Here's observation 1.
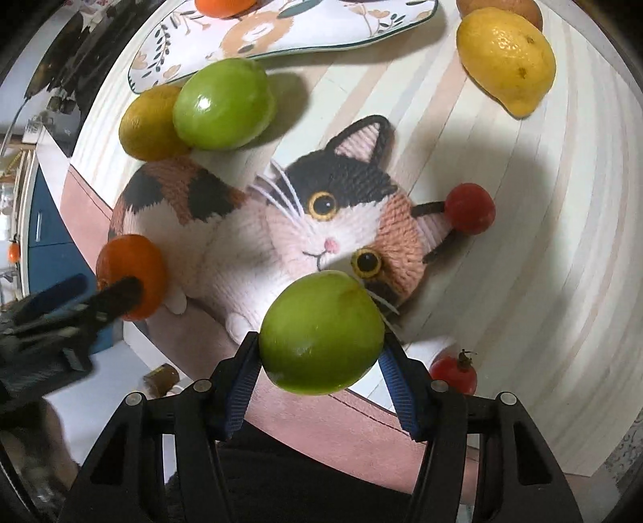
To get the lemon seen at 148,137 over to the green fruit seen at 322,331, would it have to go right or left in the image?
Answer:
right
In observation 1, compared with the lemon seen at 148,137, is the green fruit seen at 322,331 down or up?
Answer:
down
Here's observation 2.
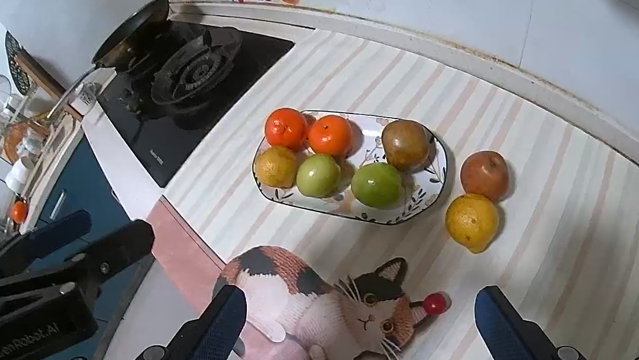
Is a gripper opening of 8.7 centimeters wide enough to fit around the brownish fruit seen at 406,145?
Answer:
Yes
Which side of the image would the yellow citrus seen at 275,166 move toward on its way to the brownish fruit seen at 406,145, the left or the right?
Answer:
right
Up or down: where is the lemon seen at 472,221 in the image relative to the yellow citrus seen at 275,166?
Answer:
down
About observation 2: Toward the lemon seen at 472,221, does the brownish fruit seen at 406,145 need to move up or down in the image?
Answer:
down
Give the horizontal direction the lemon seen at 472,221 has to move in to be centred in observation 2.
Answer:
left
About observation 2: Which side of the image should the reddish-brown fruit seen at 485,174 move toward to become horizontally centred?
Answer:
left
